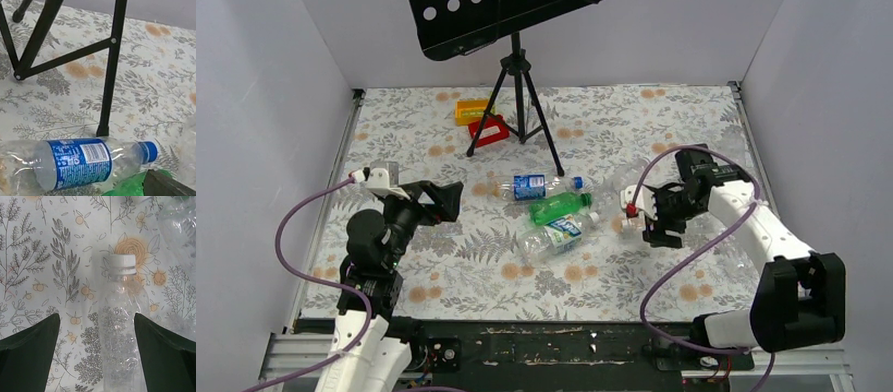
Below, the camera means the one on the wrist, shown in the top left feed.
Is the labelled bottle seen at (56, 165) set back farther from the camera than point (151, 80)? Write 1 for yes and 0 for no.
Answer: 0
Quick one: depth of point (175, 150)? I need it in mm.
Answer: approx. 589 mm
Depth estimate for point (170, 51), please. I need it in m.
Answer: approx. 0.80 m
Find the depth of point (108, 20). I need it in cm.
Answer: approx. 77 cm
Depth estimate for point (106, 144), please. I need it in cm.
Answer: approx. 44 cm
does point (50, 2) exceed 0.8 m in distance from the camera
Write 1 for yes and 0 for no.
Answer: 0
